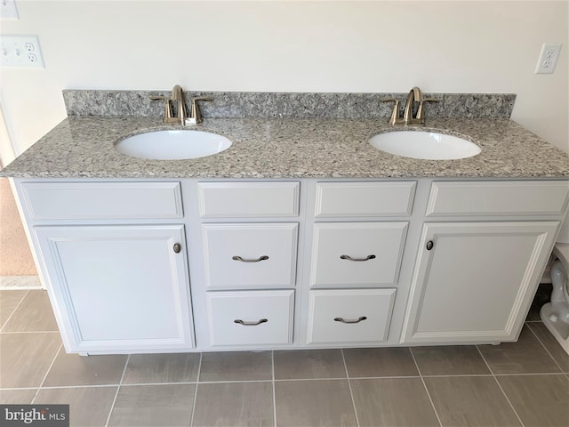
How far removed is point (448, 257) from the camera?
1.42 meters

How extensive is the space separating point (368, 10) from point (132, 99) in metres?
0.93

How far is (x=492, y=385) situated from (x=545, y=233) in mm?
612

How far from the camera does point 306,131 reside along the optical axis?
4.99 feet

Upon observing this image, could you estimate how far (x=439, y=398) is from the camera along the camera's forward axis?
59.6 inches

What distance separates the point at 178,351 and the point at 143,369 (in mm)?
153

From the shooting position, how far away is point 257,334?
1.53 metres

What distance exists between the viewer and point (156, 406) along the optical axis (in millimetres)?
1466

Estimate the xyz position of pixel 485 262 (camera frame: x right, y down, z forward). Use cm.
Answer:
(69, 17, 144)

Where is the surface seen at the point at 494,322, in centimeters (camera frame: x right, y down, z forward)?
(80, 42, 160)

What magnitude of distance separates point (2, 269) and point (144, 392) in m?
1.14

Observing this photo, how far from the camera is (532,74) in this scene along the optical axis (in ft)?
5.40

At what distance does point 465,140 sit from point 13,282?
2121 millimetres

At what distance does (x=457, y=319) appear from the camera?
1.57m

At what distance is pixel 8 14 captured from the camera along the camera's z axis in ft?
4.72

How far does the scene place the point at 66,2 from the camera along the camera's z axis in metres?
1.44

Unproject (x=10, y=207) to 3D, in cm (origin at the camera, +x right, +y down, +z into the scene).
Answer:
(-168, -4, 257)

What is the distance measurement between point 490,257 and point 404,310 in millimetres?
346
